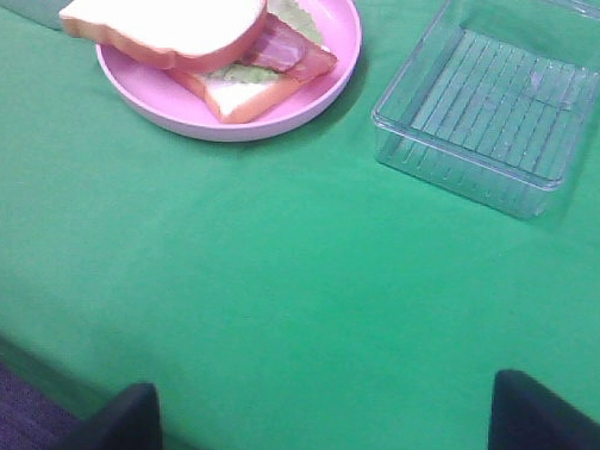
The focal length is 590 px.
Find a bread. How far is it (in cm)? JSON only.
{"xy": [197, 36], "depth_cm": 43.4}
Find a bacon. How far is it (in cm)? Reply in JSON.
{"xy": [282, 50], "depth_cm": 45.9}
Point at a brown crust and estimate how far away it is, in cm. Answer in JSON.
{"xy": [99, 32], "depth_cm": 44.4}
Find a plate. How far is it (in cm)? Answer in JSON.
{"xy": [147, 88], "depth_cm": 46.9}
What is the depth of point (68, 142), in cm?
44.9
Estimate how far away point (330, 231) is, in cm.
41.4
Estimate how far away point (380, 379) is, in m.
0.360
